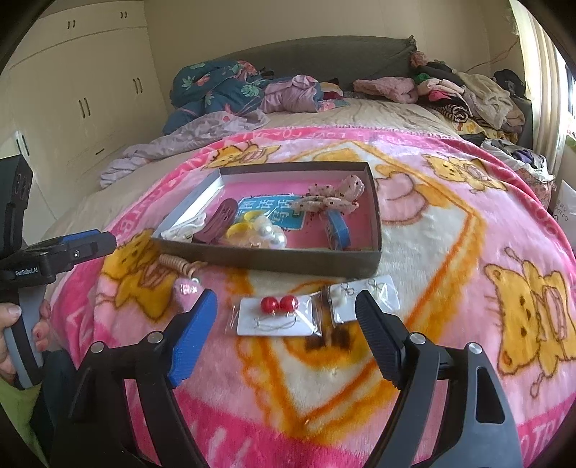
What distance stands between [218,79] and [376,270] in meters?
1.431

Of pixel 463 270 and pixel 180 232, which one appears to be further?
pixel 180 232

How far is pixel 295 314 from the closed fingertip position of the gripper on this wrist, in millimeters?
69

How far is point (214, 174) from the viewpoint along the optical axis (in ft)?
1.388

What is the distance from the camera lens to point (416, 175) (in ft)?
1.221

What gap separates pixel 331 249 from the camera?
261 millimetres

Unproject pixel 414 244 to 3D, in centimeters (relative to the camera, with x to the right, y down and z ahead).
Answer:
(16.1, 1.0, 24.3)

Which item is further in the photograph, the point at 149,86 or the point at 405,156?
the point at 149,86

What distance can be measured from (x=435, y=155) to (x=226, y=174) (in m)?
0.522

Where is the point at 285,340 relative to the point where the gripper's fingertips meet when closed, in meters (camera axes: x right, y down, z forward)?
(-0.002, 0.058, 0.058)

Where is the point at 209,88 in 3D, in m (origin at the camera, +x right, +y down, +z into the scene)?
(-0.477, -0.922, 1.089)

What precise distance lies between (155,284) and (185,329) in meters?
0.225

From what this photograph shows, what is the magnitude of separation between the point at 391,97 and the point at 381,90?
0.300 ft

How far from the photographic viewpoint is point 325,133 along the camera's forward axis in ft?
2.097

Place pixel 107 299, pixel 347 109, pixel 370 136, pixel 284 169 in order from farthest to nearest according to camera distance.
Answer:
pixel 347 109, pixel 370 136, pixel 284 169, pixel 107 299

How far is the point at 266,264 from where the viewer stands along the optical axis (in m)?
0.242

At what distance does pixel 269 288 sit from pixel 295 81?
1.241 meters

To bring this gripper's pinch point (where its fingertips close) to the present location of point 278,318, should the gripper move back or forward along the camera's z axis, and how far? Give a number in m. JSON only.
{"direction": "forward", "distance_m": 0.061}

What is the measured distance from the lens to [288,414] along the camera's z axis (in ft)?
0.450

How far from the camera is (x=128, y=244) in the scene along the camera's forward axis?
345 mm

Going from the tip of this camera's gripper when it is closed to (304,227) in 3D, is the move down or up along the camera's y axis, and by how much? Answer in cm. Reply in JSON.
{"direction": "up", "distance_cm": 4.9}

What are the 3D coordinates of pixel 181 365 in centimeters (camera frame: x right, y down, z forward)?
(-4.0, 4.9, 6.6)

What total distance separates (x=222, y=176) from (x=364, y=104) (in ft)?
3.790

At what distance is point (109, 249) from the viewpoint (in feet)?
0.447

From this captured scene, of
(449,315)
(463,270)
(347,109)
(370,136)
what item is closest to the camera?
(449,315)

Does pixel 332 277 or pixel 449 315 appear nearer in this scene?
pixel 449 315

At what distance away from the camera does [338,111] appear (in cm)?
102.7
